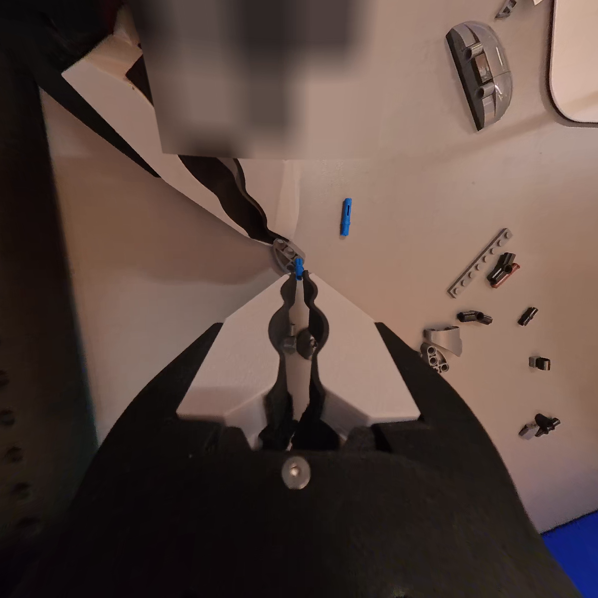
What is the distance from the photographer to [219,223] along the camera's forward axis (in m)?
0.159

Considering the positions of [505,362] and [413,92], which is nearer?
[413,92]

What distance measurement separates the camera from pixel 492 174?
18.3cm

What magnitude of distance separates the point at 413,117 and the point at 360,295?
0.126 metres

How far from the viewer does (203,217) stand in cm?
15.8

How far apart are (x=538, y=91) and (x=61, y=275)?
0.341 meters

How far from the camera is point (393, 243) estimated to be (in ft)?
0.586

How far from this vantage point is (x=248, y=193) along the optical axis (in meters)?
0.108

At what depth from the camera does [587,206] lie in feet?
0.650

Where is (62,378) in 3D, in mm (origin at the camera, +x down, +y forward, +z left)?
(46, 144, 136)

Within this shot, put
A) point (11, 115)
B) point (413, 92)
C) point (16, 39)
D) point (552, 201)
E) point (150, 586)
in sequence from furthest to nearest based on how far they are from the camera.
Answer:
point (552, 201)
point (413, 92)
point (11, 115)
point (16, 39)
point (150, 586)

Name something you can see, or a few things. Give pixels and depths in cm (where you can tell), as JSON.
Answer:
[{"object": "short blue pin", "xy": [298, 268]}, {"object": "studded grey plate", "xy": [480, 263], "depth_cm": 18.6}, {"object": "grey beam", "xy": [286, 254], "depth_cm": 16.2}, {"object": "curved grey assembly", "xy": [479, 73], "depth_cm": 16.1}, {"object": "white tray", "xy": [579, 64], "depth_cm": 18.0}]

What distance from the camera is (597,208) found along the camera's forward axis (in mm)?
200

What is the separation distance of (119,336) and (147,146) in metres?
0.116

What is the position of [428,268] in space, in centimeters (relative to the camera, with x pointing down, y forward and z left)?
(-2.3, 18.4, -9.5)

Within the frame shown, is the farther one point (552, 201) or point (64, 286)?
point (552, 201)

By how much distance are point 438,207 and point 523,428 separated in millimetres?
200

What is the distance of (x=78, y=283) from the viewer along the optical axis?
0.495 feet
